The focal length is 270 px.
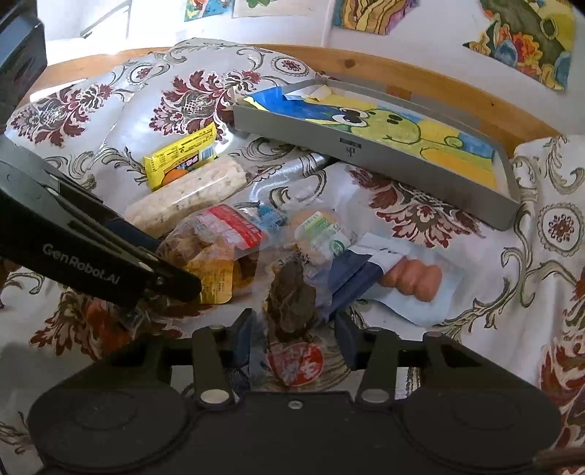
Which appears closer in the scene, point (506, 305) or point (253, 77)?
point (506, 305)

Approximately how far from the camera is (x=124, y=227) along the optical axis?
15.7 cm

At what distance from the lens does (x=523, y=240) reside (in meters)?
0.18

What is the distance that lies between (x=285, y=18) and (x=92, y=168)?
584 millimetres

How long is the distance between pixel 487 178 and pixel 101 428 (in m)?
0.41

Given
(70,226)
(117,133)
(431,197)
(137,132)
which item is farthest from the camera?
(137,132)

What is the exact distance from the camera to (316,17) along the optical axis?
0.46 m

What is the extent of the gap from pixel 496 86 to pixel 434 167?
388mm

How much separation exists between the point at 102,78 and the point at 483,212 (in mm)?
611

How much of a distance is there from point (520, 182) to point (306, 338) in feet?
0.95

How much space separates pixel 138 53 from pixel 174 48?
0.18m

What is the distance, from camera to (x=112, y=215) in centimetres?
15.4

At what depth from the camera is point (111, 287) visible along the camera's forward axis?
86 millimetres

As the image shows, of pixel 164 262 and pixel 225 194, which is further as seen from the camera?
pixel 225 194

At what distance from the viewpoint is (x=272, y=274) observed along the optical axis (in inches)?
6.07

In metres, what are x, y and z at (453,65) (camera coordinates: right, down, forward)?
(0.314, -0.370, 0.381)

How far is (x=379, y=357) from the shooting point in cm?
7.5

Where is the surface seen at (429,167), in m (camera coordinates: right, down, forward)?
(0.123, -0.078, 0.222)

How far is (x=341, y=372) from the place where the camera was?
0.13 metres

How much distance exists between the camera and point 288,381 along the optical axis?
0.12 m

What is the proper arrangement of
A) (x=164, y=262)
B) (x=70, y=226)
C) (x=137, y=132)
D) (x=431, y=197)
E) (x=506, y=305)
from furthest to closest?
1. (x=137, y=132)
2. (x=431, y=197)
3. (x=506, y=305)
4. (x=164, y=262)
5. (x=70, y=226)

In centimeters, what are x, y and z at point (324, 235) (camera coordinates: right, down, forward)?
(2.2, -1.3, 21.3)

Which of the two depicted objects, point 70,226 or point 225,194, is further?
point 225,194
